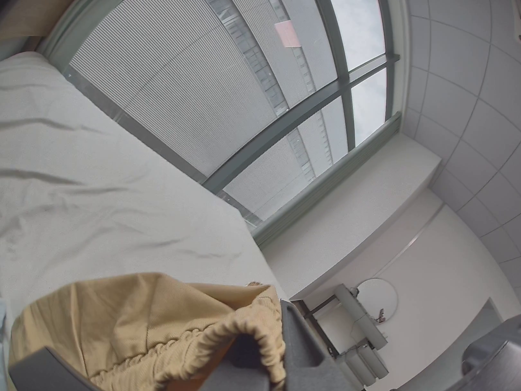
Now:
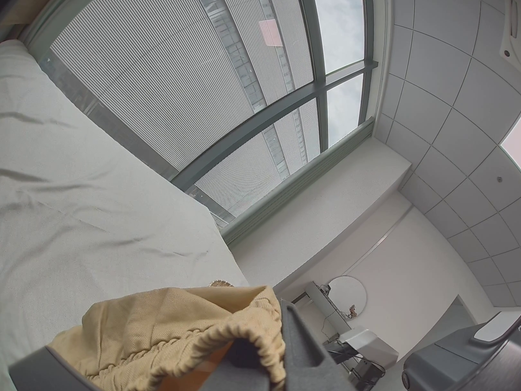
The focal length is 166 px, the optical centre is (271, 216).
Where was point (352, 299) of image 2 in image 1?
[382, 302]
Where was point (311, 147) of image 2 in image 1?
[336, 146]
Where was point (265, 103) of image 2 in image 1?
[287, 105]
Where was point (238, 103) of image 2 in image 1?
[264, 106]
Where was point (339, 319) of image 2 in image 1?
[368, 322]
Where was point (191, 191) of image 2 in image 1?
[220, 195]
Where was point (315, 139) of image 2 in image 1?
[340, 138]
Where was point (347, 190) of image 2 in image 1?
[377, 189]
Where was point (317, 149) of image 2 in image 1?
[344, 148]
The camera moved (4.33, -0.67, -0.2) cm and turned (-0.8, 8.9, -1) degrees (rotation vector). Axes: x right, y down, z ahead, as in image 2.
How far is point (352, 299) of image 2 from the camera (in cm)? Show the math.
Same point in image 1: (382, 302)
Lens distortion: too large to triangulate
Depth: about 218.1 cm
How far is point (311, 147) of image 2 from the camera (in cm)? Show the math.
Same point in image 1: (336, 146)
Lens distortion: too large to triangulate
Depth: about 193.6 cm
